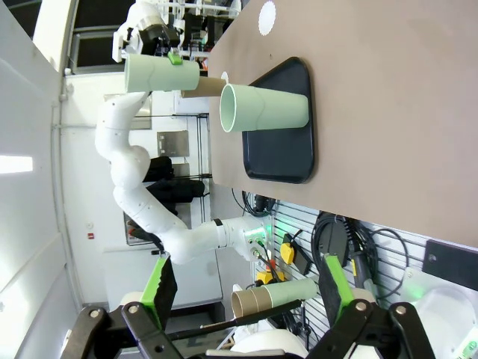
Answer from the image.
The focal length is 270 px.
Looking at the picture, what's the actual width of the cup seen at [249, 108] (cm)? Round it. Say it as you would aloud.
seven centimetres
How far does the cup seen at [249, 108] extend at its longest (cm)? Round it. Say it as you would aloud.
seventeen centimetres
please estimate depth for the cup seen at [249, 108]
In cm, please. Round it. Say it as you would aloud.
forty-four centimetres
